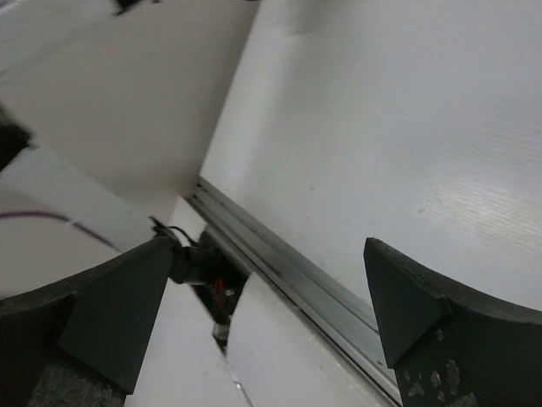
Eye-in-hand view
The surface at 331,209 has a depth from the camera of 0.414 meters.
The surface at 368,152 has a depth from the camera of 0.384 meters.
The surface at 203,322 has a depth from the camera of 0.612 meters.
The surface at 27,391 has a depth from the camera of 0.070 meters.
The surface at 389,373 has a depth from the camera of 0.311 meters.
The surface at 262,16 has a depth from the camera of 0.697 meters.
